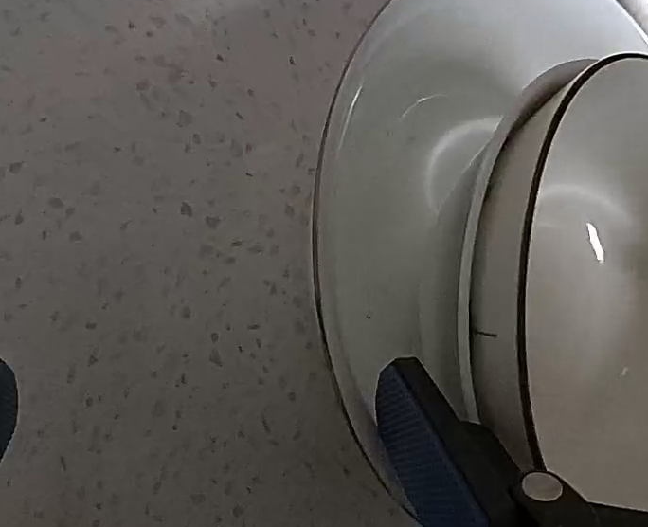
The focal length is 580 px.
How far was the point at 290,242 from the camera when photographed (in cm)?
15.8

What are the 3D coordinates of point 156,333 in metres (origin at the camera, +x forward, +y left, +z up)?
(0.140, 0.041, -0.018)

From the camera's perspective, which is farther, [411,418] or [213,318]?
[213,318]

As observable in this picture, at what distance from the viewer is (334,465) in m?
0.157

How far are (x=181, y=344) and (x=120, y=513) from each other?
47 mm

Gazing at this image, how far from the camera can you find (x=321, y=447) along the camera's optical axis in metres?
0.156

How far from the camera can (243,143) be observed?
0.506 feet

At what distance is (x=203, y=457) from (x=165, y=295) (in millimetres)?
43

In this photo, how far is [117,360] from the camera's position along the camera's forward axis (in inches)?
5.31

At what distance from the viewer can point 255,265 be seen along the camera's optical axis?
152 millimetres

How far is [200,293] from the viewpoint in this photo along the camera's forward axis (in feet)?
0.477

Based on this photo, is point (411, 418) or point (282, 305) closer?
point (411, 418)

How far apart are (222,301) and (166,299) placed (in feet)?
0.047

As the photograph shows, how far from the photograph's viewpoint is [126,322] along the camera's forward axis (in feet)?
0.449

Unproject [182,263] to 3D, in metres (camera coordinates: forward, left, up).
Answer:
(0.144, 0.036, 0.000)

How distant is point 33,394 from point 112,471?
0.027 m

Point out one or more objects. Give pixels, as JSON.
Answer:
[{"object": "white plate", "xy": [401, 136]}]
